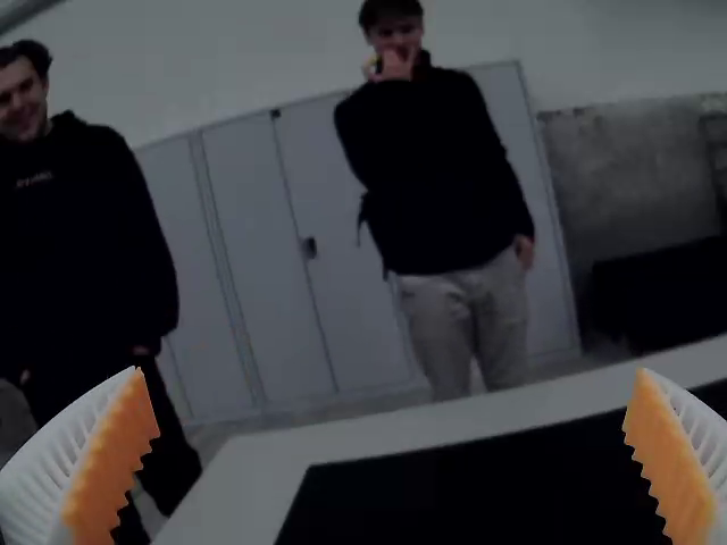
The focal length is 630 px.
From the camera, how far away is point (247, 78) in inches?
138.21

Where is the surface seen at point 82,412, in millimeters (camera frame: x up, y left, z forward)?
(-25, 60, 103)

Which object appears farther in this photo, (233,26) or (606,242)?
(606,242)

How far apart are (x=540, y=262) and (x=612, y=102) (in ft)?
4.170

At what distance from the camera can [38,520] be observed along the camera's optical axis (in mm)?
78

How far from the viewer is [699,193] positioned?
12.589ft

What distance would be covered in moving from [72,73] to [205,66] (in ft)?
3.422

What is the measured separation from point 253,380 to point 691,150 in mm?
3288

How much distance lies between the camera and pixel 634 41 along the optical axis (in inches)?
145.22

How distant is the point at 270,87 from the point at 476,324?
2384 mm

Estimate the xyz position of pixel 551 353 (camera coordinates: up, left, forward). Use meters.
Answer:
(-0.414, -0.917, 3.598)

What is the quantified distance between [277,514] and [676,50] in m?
4.079

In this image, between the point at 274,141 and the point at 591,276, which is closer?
the point at 274,141

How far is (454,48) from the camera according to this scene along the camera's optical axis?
3.706 meters

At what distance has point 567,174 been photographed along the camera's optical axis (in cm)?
388.1

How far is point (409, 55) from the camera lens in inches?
63.15

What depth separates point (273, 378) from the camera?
371.2 centimetres

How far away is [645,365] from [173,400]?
3350 millimetres

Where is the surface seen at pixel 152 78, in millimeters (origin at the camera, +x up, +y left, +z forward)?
(1306, 1553, 3516)

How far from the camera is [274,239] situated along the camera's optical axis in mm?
3569
